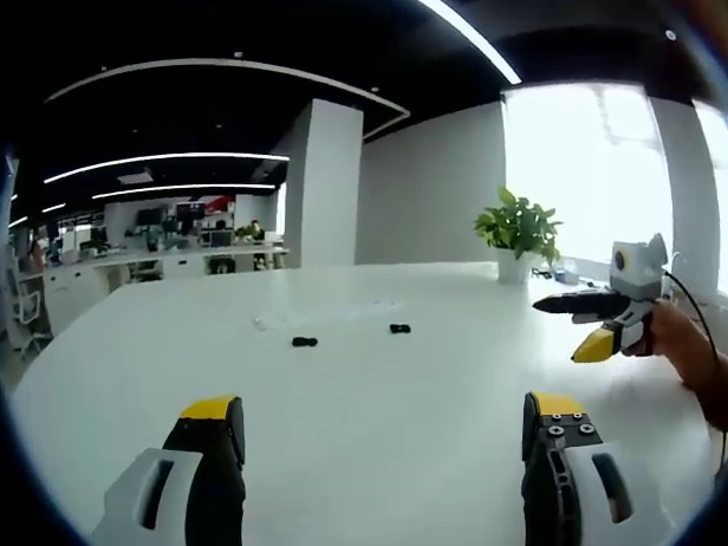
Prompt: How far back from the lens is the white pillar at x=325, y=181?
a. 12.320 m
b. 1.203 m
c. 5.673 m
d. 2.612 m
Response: d. 2.612 m

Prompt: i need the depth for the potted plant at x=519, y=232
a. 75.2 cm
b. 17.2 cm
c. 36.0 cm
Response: a. 75.2 cm

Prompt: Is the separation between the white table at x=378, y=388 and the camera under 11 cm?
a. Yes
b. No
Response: b. No

